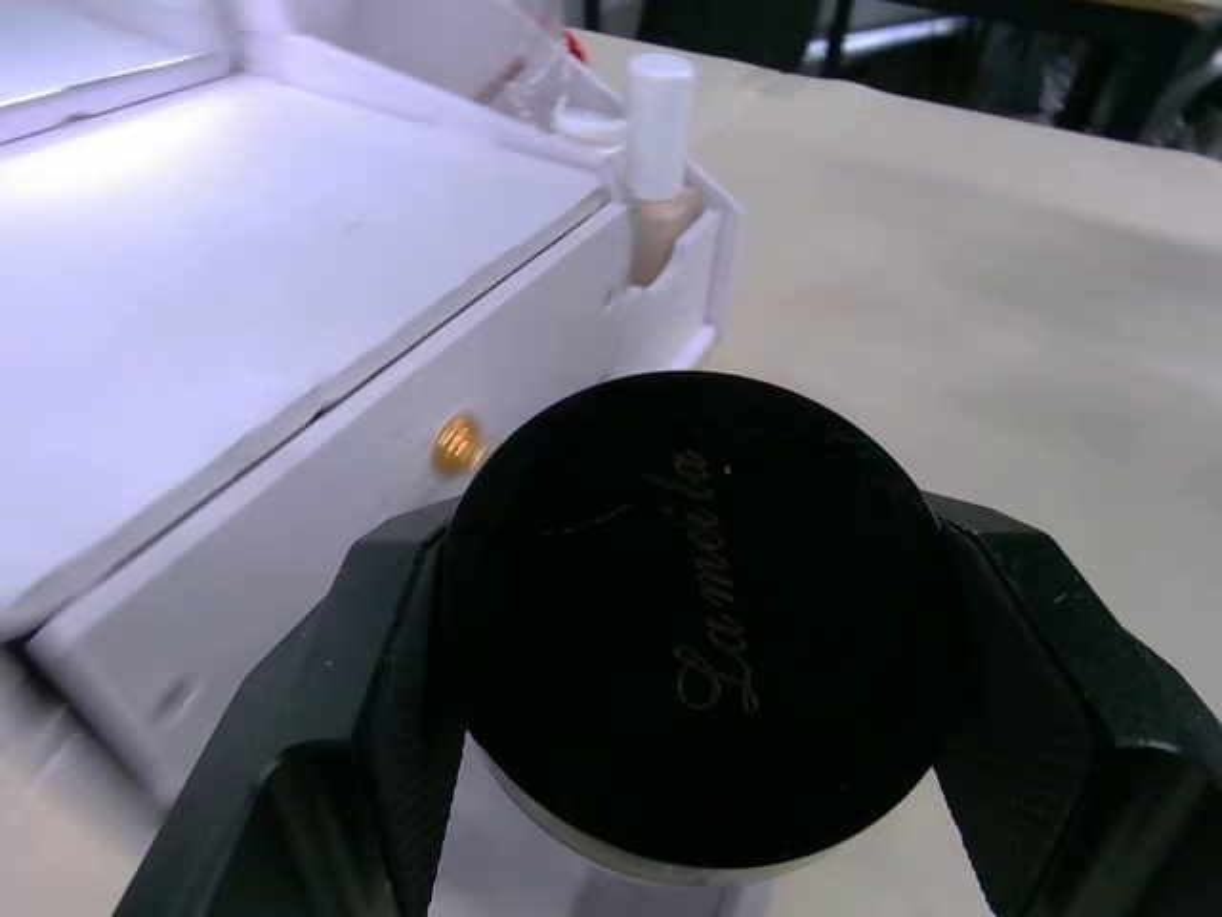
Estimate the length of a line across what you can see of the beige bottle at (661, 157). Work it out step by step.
True size ≈ 7.2 cm
Endpoints: (658, 53), (666, 263)
Apparent size = sqrt((666 - 658)^2 + (263 - 53)^2) = 210 px
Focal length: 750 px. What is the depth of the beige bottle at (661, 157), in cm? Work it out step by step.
Distance from the camera = focal length * true size / apparent size = 750 * 7.2 / 210 = 25.7 cm
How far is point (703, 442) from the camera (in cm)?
8.4
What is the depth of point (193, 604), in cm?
10.5
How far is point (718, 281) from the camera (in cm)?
31.0
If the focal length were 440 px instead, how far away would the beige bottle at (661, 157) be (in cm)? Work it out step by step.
Distance from the camera = focal length * true size / apparent size = 440 * 7.2 / 210 = 15.1 cm
